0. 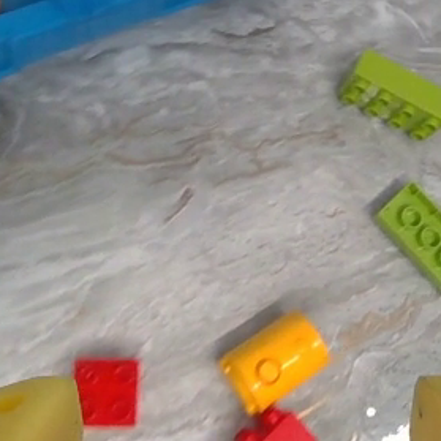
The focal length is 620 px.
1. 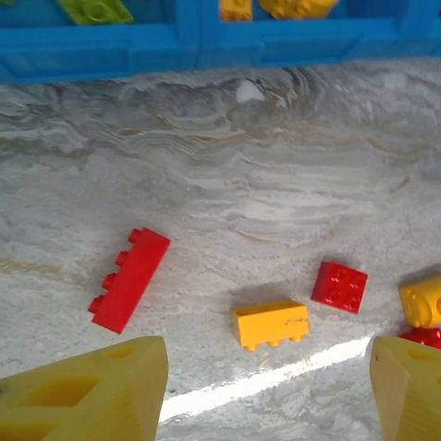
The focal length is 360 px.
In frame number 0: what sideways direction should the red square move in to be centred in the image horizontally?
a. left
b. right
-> b.
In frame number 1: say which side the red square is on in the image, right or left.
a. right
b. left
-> a.
